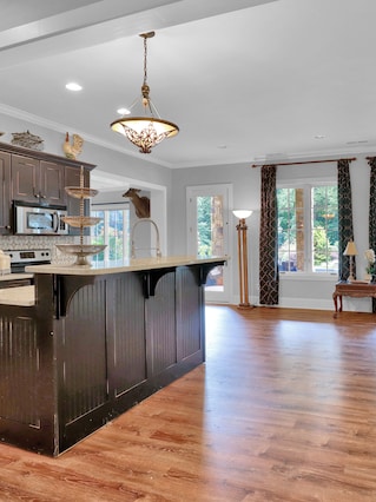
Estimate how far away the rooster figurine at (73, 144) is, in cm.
504.7
